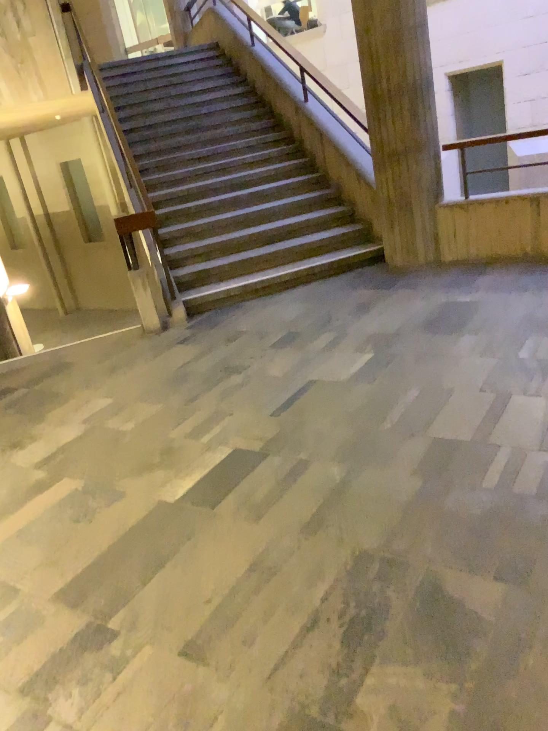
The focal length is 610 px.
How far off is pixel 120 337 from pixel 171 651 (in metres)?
3.41

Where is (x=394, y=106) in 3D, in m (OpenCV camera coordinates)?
(0.94, -1.95, 4.70)

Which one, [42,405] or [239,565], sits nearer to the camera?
[239,565]

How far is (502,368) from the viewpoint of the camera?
3086 mm

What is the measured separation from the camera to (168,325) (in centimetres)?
491

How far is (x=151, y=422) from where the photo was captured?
3.30 meters

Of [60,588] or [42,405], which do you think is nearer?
[60,588]

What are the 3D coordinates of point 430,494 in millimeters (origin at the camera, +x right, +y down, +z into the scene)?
(587, 506, 2248)

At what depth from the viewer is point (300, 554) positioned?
2082 mm

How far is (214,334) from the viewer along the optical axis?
4.51 meters

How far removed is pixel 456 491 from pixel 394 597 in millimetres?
566

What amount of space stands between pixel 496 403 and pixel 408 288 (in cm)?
201

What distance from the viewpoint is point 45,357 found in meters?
4.76

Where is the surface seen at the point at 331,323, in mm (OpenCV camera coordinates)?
(409, -244, 4246)

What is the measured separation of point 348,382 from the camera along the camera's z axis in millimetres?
3293

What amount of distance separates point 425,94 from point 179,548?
157 inches

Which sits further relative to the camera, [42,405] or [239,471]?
[42,405]

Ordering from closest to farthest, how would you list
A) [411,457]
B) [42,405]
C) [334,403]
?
[411,457]
[334,403]
[42,405]

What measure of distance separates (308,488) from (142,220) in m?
3.20

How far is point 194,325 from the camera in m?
4.79

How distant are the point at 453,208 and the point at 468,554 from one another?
144 inches

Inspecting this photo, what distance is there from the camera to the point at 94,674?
1.77 metres

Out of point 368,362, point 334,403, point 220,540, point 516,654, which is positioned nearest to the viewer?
point 516,654
